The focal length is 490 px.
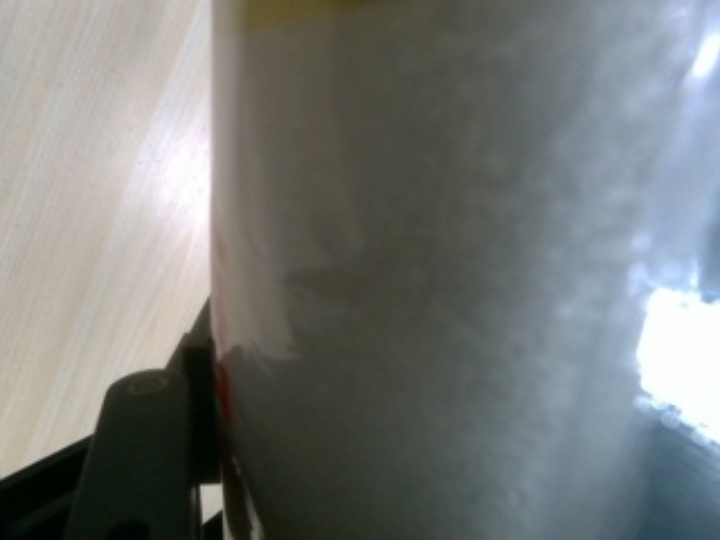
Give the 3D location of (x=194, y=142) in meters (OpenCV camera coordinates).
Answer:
(-0.090, -0.069, 0.256)

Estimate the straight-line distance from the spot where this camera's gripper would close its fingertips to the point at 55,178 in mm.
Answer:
142

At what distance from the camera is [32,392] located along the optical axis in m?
0.206

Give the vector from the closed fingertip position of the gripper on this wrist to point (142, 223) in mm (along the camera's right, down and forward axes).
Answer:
(-109, -32, 126)

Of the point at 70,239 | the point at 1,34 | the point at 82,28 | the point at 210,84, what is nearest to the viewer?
the point at 1,34

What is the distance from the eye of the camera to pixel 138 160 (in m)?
0.220

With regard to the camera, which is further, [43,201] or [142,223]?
[142,223]

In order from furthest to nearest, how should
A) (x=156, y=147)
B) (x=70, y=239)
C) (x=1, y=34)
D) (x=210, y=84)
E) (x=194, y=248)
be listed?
(x=194, y=248)
(x=210, y=84)
(x=156, y=147)
(x=70, y=239)
(x=1, y=34)

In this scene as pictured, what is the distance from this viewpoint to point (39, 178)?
0.173 m

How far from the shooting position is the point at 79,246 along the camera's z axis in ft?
0.669

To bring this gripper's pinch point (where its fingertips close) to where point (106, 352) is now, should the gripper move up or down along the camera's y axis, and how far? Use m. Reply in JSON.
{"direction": "down", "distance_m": 0.035}

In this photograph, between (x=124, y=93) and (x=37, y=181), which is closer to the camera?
(x=37, y=181)

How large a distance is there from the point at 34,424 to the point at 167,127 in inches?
6.08

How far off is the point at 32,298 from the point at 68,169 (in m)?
0.055

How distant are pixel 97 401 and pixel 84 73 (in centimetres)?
16.9

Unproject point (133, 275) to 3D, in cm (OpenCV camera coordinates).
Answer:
(-11.9, 0.3, 24.6)

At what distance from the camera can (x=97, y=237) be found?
0.213 m

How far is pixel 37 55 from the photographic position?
15.6 cm

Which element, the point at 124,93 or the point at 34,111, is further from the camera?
the point at 124,93

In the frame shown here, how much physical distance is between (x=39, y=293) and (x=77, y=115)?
75 mm

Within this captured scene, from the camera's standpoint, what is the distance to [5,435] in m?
0.200

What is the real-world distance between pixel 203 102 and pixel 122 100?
58mm

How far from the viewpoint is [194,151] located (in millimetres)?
259

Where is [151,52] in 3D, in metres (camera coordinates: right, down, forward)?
(-0.091, -0.095, 0.206)

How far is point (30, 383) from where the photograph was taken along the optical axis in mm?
203

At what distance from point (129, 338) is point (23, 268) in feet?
0.293
